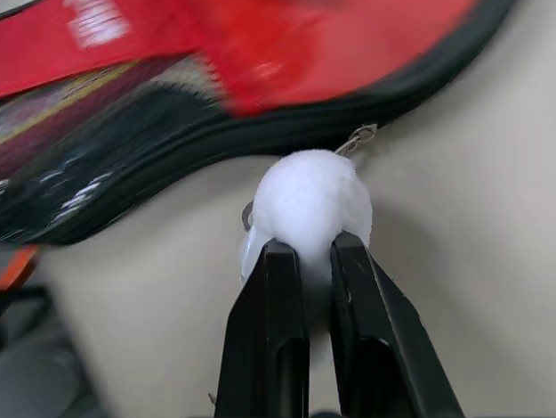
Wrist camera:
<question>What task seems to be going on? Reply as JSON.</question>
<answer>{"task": "gripping a fluffy white object near a zippered pouch or bag"}</answer>
<question>Find the distance between the surface at (183,228) and the camera. Give it in cm. Tell me briefly.</question>
<answer>13.4 centimetres from the camera.</answer>
<question>Roughly how much farther back than the surface at (353,266) is the surface at (159,195), in cm? Tell me briefly.</question>
<answer>Something like 6.7 centimetres.</answer>
<question>Of the two, the surface at (181,28) and the white fluffy pom-pom seen at (310,206), which one is farther back? Tell me briefly.</question>
<answer>The more distant is the surface at (181,28).</answer>
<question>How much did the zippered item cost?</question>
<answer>The photo doesn't show its price, so I can't tell.</answer>
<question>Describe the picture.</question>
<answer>Black gripper jaws hold a fluffy white object over a pale surface, next to a red and black zippered item with a clear, shiny section.</answer>
